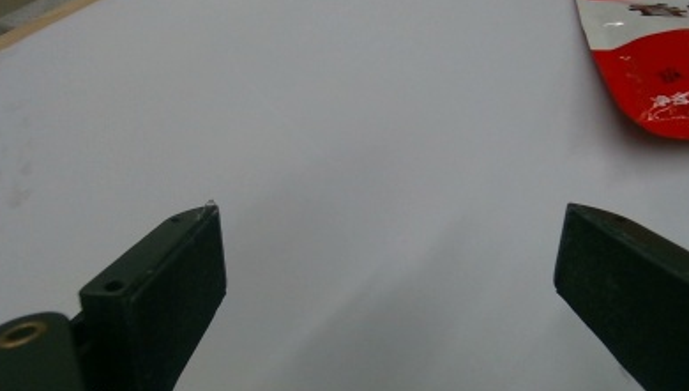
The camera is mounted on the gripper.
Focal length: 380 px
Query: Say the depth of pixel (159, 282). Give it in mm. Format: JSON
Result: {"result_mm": 68}
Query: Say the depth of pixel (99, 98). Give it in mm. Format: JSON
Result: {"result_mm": 251}
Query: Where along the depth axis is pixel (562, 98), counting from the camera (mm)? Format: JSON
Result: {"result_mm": 185}
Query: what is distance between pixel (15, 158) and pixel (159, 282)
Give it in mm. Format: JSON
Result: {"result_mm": 233}
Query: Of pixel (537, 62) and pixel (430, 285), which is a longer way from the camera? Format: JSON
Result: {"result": "pixel (537, 62)"}
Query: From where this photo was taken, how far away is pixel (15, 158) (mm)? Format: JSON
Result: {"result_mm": 230}
